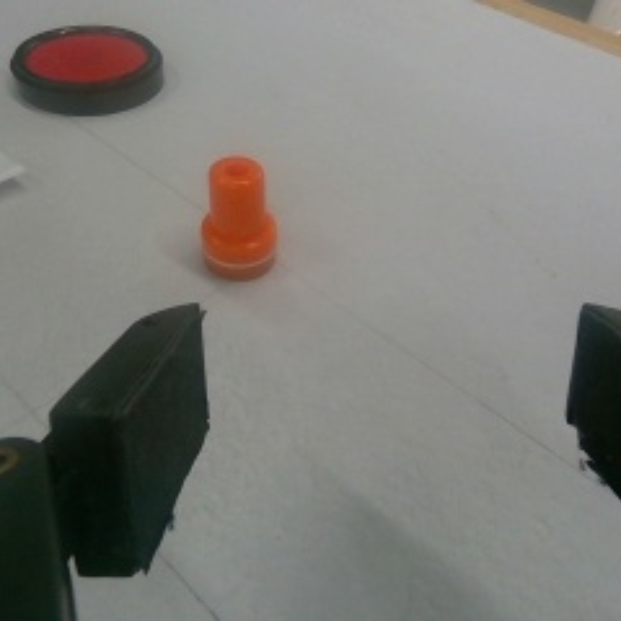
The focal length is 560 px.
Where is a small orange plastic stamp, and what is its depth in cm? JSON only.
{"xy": [236, 221], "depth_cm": 18.2}
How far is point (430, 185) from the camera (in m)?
0.25
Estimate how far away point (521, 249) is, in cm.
22.3
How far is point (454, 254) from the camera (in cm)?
21.7
